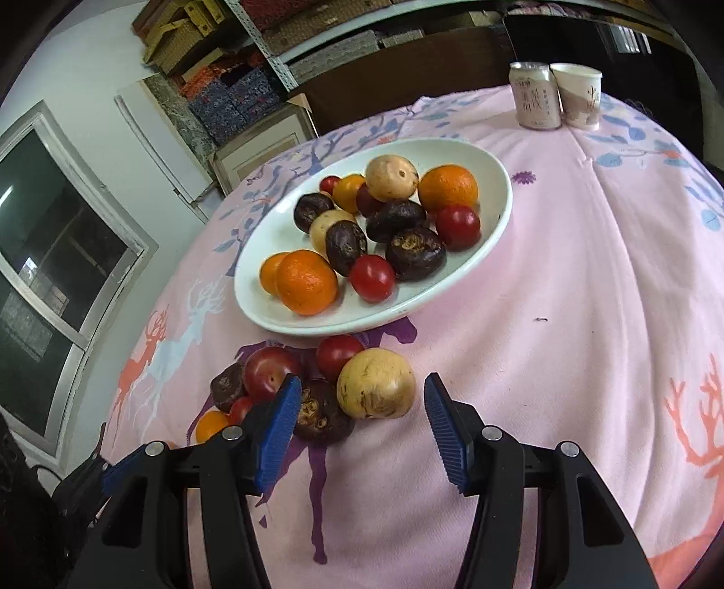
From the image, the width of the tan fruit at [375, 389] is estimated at 40 millimetres.
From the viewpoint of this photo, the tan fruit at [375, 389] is 125 millimetres away.
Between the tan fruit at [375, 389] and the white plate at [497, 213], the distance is 134 millimetres.
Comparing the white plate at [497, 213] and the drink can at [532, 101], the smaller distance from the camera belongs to the white plate.
